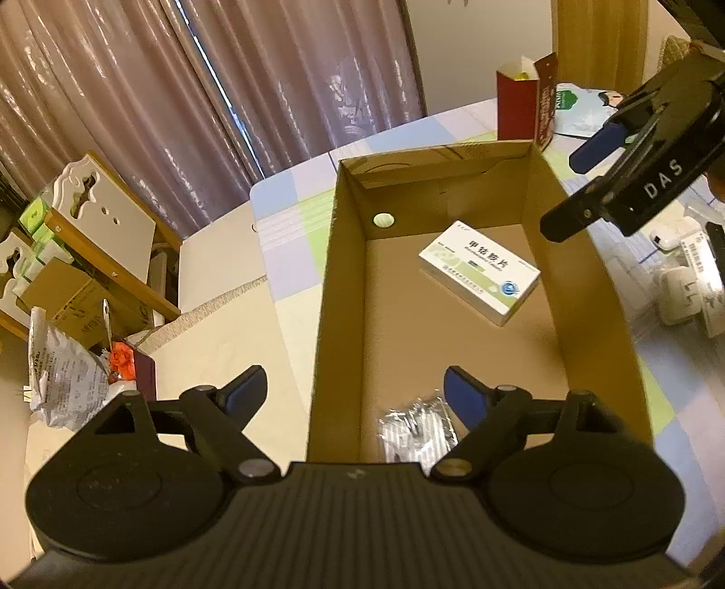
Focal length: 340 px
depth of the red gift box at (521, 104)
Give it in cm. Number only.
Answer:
38.6
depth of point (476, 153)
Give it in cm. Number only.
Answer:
31.4
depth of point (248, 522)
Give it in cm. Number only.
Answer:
4.4
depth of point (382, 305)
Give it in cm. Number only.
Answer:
37.8
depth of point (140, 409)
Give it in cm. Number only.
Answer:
7.4
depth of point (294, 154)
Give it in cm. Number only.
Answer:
145.1
